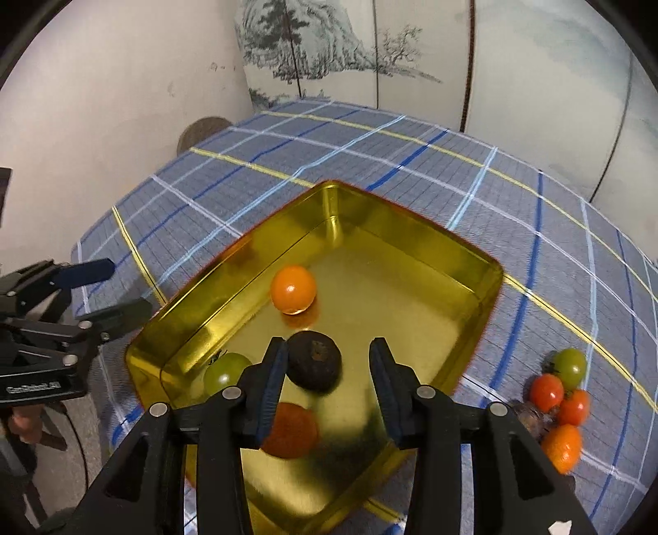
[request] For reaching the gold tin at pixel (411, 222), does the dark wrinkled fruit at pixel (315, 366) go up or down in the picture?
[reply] up
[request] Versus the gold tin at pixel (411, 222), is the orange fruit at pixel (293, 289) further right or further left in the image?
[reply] left
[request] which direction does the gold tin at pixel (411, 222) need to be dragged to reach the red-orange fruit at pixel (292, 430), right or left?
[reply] left
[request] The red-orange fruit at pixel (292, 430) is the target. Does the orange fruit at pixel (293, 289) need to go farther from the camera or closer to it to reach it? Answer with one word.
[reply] closer
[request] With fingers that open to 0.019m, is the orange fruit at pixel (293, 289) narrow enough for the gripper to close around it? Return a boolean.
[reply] false
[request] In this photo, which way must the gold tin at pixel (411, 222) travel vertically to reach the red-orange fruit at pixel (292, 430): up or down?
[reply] down
